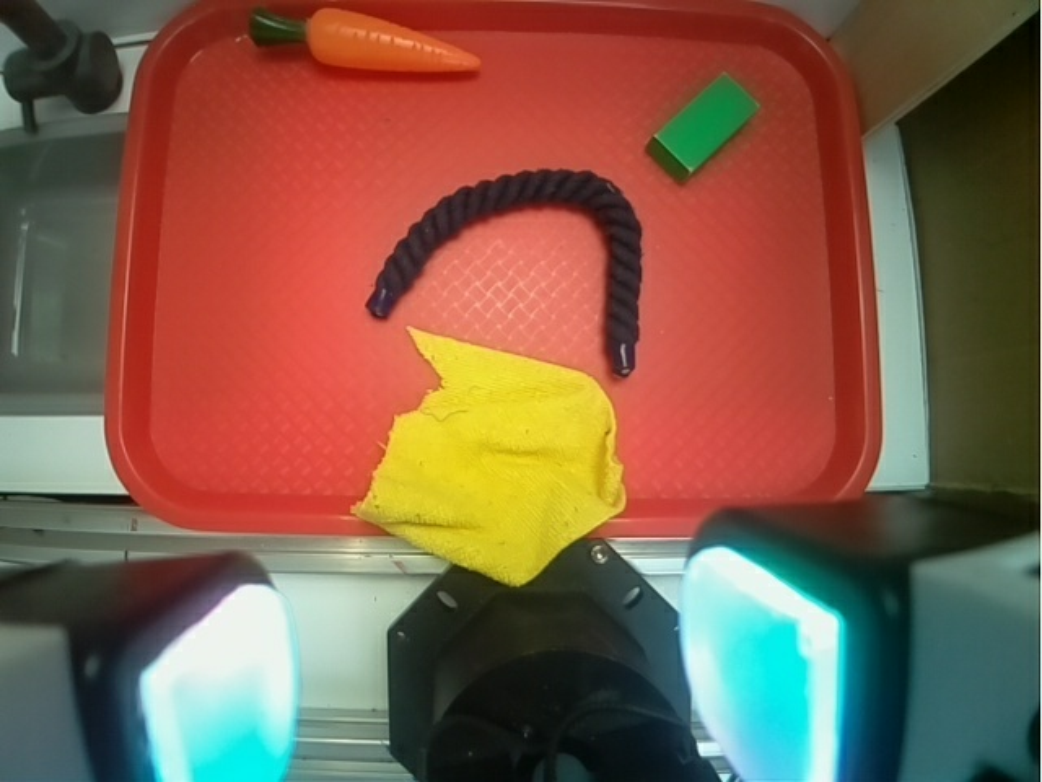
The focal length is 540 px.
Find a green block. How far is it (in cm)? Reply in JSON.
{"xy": [705, 126], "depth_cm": 28.7}
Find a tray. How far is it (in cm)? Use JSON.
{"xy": [245, 325], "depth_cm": 28.3}
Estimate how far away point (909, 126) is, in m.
0.30
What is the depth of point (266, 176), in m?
0.29
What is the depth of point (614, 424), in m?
0.27
